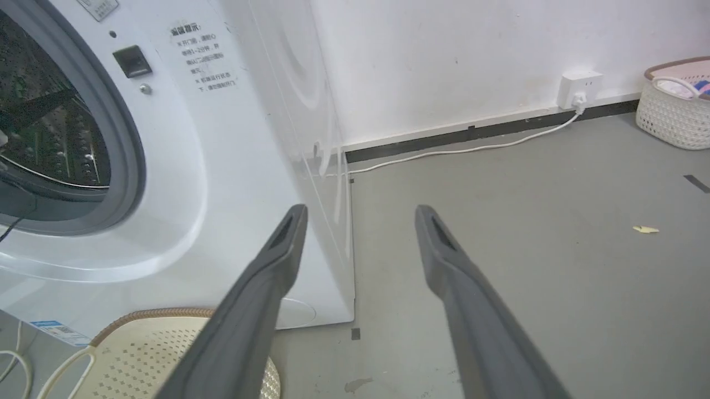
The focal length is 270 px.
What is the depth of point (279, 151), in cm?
24.6
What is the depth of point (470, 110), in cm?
78.1
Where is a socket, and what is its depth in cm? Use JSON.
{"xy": [580, 82], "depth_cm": 71.5}
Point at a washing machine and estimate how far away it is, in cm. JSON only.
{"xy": [171, 139], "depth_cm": 25.6}
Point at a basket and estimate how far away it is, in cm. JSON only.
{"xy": [134, 352], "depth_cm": 44.2}
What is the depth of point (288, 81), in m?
0.305
